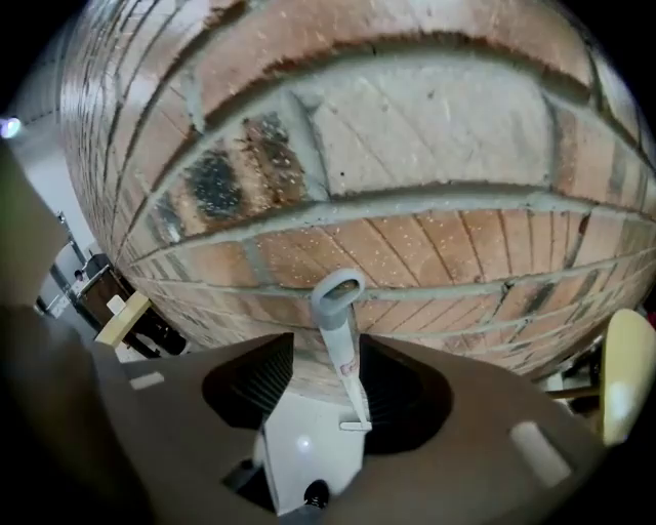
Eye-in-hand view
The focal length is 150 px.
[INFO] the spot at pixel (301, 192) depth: 2.8 in
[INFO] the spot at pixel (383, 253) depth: 3.2 in
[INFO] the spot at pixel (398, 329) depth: 4.8 in
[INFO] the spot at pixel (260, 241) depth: 3.8 in
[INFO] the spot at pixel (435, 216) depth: 2.5 in
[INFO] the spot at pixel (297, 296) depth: 4.8 in
